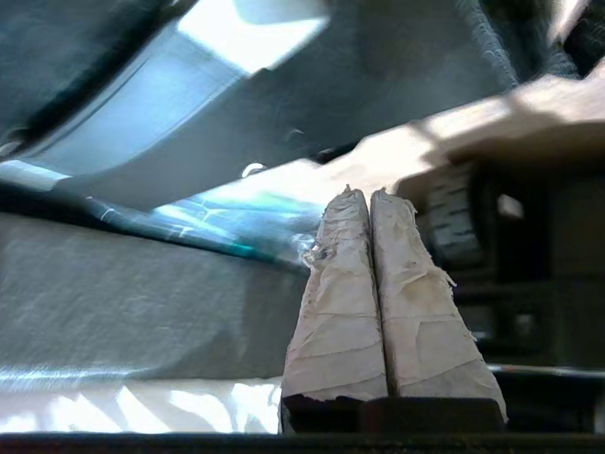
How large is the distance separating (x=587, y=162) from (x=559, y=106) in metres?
0.12

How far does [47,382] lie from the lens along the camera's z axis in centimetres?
56.4

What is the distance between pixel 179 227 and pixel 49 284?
0.654 ft

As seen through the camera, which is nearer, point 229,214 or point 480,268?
point 480,268

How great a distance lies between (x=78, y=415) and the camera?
1.906 feet

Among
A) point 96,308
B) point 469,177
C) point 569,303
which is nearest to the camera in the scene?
point 569,303

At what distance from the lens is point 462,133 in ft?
1.46

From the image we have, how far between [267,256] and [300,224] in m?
0.10

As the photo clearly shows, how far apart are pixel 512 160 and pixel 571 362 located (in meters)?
0.25

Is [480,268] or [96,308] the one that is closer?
[480,268]

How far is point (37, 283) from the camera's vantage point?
58.0cm

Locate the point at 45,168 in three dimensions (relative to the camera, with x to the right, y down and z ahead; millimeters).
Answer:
(-336, -77, 555)

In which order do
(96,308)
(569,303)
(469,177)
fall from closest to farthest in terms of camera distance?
(569,303), (469,177), (96,308)

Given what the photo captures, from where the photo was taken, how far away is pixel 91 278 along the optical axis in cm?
61.9

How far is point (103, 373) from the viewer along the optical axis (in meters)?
0.60

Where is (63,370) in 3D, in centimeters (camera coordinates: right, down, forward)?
(-32.6, 19.7, 57.8)

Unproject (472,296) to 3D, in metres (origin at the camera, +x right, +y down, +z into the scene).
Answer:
(0.184, 0.076, 0.428)

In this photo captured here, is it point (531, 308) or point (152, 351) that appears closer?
point (531, 308)

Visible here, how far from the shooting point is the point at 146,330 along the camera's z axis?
64.7cm

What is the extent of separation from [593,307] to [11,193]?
74.4 cm

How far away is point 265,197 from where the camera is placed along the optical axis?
671 mm

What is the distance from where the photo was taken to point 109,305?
62.4 centimetres

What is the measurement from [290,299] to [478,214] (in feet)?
1.49
